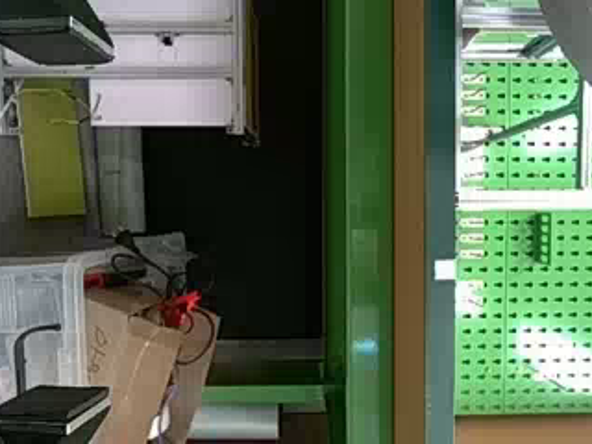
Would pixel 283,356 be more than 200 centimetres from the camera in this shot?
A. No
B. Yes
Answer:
A. No
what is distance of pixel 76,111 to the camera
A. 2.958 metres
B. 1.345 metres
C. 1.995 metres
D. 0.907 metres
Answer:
D. 0.907 metres
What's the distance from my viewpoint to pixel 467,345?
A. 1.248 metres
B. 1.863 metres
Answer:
A. 1.248 metres
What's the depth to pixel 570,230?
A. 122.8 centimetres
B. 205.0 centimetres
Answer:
A. 122.8 centimetres
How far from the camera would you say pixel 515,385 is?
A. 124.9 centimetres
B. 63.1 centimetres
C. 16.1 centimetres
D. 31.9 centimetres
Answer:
A. 124.9 centimetres
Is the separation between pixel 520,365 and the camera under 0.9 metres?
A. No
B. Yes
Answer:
A. No
